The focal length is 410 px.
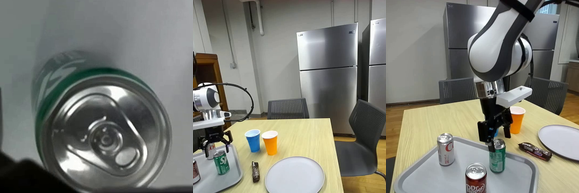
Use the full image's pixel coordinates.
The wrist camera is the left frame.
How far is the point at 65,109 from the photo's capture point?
175 millimetres

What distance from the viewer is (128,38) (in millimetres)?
275

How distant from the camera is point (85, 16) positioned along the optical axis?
10.57 inches

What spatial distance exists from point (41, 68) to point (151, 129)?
0.362 ft

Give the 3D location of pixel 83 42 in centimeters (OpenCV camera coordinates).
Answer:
(-0.9, -3.6, 27.1)

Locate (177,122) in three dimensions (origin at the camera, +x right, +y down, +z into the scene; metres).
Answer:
(0.054, 0.017, 0.290)

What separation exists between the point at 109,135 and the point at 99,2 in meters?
0.119

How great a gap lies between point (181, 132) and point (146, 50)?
0.061 metres

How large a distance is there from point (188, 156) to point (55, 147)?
0.143 meters

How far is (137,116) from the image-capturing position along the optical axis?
18.0 cm

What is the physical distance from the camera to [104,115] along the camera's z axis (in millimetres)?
178

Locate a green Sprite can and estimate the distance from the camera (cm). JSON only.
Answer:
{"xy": [105, 137], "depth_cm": 17.9}

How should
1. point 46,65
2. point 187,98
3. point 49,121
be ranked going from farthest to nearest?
point 187,98 → point 46,65 → point 49,121

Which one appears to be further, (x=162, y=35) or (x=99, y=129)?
(x=162, y=35)

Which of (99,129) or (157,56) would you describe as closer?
(99,129)

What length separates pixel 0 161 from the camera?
0.107m

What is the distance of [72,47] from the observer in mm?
271

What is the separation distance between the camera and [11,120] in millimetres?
271
